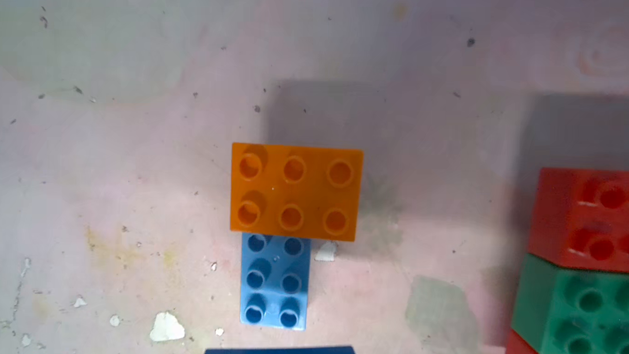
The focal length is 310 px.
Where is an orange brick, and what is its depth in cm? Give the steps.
Pixel: (294, 187)
Edge pixels: (231, 188), (359, 195)
Apparent size = √((359 − 231)² + (195 − 188)²) = 128 px
True size ≈ 4.7 cm
Distance = focal length × true size / apparent size = 310 × 4.7 / 128 = 11.4 cm
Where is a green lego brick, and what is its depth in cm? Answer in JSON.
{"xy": [588, 316], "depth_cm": 10.6}
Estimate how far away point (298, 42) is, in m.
0.141
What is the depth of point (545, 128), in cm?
13.3
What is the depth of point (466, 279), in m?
0.149
